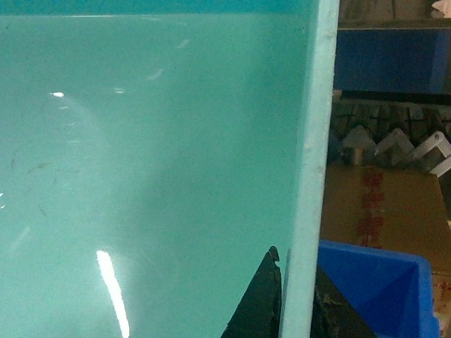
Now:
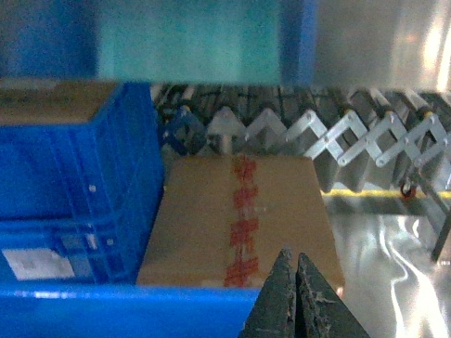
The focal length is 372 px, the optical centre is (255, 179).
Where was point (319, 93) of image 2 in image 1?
[450, 119]
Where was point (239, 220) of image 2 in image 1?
[367, 217]
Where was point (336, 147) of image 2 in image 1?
out of view
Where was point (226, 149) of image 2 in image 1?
[357, 161]
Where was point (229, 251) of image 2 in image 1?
[357, 238]
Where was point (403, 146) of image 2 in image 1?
out of view
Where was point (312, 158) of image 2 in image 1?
[437, 175]
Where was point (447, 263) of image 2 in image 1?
out of view
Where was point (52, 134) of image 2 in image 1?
hidden
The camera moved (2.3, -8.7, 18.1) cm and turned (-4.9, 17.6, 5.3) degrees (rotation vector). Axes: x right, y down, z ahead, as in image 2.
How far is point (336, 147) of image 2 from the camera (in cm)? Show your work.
Match in image 1: out of view, so can't triangulate
Depth ≈ 107.3 cm
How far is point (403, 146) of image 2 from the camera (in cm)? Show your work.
Match in image 1: out of view, so can't triangulate
Depth ≈ 107.0 cm
